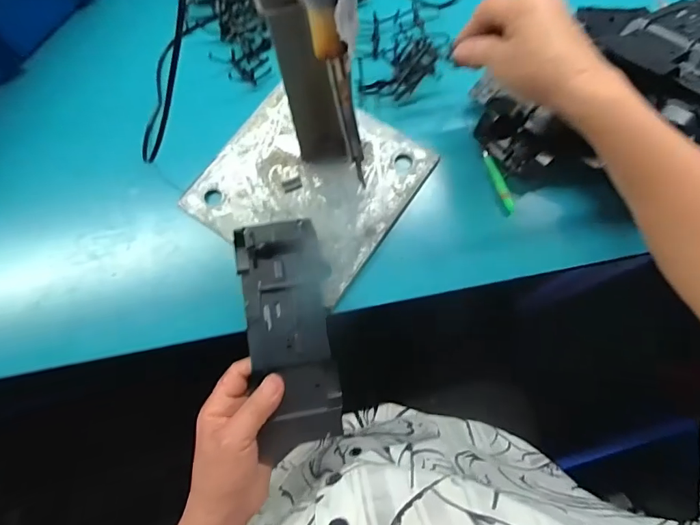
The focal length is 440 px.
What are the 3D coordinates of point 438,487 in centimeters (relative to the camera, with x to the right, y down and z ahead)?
(5.4, 13.6, 26.9)

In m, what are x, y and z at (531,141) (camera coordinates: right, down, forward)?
(0.180, -0.120, 0.440)

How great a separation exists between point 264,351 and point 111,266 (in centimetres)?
19.3

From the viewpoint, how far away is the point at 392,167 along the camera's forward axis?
1.508 ft

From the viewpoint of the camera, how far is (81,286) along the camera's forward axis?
434 mm

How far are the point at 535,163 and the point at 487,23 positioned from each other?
0.139 meters

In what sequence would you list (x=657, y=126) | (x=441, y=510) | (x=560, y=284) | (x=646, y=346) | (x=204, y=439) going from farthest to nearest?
(x=560, y=284), (x=646, y=346), (x=204, y=439), (x=657, y=126), (x=441, y=510)

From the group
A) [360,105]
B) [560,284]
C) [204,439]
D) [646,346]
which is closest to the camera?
[204,439]

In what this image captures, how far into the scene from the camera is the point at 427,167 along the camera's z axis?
456mm

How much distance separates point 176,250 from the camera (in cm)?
44.7

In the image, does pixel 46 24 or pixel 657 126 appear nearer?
pixel 657 126

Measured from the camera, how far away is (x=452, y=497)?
0.850 ft

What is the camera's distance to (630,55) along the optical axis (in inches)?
16.52

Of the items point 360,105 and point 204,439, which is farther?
point 360,105

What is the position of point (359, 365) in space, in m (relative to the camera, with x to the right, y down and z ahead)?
(0.015, 0.158, 0.682)

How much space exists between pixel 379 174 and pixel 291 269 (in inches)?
5.43

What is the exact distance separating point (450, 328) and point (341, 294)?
1.066 ft

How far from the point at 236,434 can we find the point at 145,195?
0.904ft

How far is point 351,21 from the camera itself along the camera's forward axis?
0.276 m

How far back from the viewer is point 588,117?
0.317m

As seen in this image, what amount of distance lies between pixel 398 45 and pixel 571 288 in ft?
1.343

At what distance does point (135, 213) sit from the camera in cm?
47.0

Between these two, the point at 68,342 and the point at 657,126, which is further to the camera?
the point at 68,342
